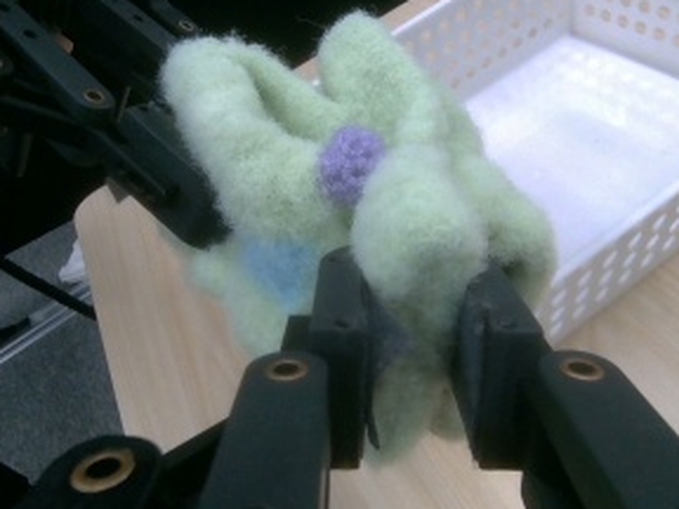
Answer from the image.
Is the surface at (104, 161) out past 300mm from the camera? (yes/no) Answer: no
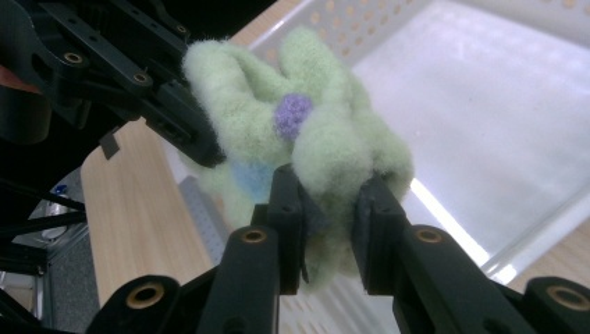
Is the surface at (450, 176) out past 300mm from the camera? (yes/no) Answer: no
